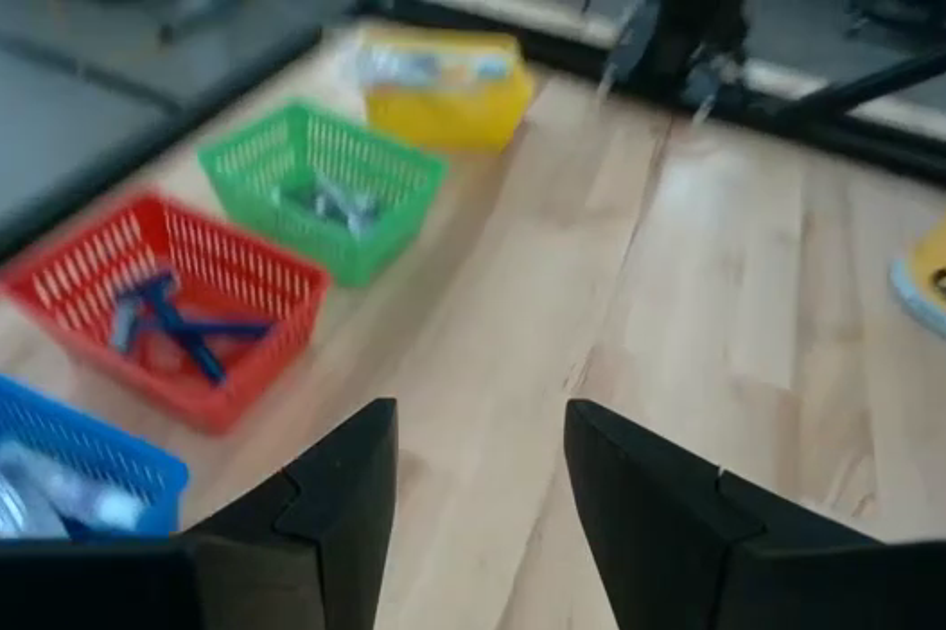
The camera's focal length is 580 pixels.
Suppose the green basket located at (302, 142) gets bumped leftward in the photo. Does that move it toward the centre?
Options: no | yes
no
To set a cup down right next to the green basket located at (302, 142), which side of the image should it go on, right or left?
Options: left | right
left
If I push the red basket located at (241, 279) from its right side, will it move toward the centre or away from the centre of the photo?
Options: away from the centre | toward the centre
away from the centre
